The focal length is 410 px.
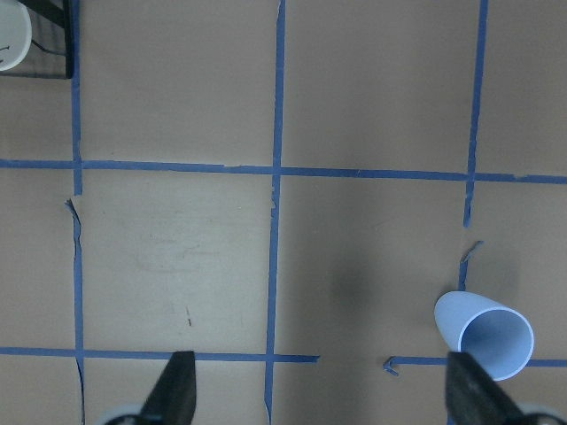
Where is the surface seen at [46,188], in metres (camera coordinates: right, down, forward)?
(-0.293, -0.029, 0.498)

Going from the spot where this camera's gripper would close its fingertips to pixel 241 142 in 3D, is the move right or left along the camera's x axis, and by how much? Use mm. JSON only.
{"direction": "left", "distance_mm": 68}

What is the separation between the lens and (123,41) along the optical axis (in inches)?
19.03

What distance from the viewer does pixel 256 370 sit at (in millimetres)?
530

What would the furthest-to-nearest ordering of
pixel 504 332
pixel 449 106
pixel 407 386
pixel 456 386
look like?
pixel 407 386 > pixel 449 106 > pixel 504 332 > pixel 456 386

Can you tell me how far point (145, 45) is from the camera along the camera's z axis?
0.485 m

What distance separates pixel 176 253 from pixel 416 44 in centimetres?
38.8

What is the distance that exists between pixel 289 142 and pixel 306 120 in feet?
0.112

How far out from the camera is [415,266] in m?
0.521

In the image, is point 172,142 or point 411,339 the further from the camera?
point 411,339

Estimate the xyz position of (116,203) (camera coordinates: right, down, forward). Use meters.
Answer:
(-0.210, -0.011, 0.503)

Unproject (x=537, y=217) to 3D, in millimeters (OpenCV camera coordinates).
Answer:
(317, 7, 518)

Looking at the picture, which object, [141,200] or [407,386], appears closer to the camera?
[141,200]

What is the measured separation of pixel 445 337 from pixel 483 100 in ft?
0.949

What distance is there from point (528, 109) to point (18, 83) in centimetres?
61.8

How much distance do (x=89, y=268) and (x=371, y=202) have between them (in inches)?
14.20

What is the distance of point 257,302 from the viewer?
520mm

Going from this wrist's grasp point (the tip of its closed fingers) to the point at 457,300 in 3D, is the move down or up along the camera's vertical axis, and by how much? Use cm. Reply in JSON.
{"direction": "down", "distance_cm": 4.5}

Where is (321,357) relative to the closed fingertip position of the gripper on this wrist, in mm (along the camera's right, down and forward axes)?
(32, 130, 369)

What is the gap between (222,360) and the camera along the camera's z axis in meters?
0.527

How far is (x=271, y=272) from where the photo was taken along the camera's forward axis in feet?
1.696

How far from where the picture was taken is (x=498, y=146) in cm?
50.8

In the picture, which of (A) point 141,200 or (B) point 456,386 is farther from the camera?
(A) point 141,200

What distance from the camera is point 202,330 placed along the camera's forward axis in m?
0.522

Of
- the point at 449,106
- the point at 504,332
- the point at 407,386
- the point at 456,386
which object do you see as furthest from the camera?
the point at 407,386

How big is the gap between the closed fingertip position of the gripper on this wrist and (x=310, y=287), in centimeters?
36.2

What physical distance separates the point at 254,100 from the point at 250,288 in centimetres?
23.2
